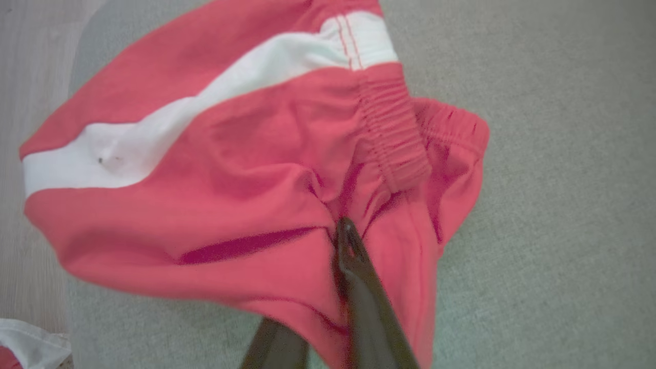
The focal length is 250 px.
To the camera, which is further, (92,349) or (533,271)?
(533,271)

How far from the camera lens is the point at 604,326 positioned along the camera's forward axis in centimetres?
19.6

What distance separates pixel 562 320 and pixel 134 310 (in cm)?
31.3

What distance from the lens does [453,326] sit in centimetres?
18.1

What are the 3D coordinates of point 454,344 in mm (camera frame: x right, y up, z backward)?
(89, -112, -177)

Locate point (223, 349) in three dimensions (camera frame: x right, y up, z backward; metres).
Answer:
(-0.067, -0.107, -0.164)

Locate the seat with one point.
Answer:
(553, 154)

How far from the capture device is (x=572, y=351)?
186 millimetres

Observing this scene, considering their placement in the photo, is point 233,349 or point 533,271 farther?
point 533,271

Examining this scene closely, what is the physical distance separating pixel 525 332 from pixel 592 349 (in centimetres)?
6.2

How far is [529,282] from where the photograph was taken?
0.192 m

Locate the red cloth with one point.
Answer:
(204, 164)

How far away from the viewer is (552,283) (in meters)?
0.193

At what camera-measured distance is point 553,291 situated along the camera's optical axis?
0.635 ft

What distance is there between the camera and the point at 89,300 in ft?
0.554

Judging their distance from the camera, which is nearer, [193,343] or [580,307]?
[193,343]

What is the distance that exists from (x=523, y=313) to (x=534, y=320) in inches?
0.43

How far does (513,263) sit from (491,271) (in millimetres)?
18

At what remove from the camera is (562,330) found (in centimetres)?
19.0
